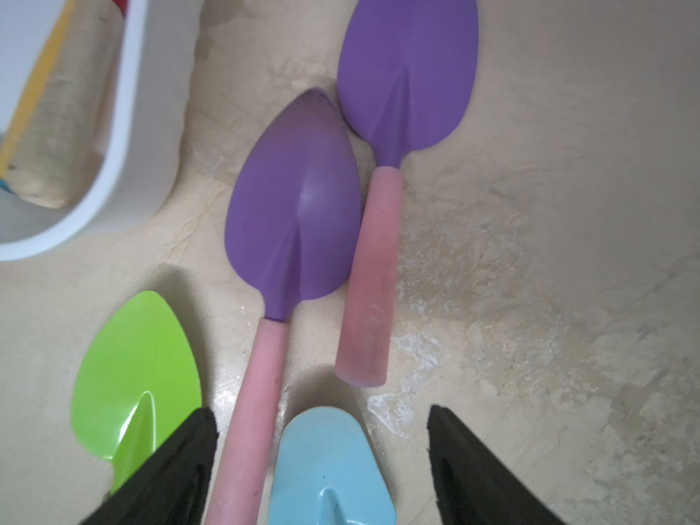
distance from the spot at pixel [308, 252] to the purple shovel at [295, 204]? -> Looks like 2.6 cm.
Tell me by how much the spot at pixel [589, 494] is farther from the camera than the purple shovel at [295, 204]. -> The spot at pixel [589, 494] is farther by 3.7 cm.
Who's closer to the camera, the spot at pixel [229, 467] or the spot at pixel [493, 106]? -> That's the spot at pixel [229, 467].
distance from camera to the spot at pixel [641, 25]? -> I'd say 19.1 cm.
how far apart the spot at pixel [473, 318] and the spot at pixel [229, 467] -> Straight line: 15.5 cm.
